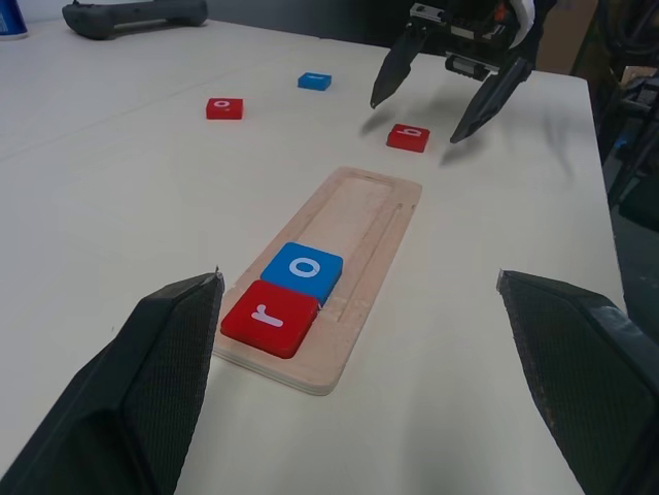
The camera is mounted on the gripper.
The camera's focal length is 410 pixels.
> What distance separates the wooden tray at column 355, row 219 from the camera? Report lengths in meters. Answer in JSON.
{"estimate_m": 0.241}
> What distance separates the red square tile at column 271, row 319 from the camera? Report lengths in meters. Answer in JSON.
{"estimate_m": 0.165}
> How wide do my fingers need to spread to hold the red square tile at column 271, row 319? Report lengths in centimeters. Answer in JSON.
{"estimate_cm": 3.3}
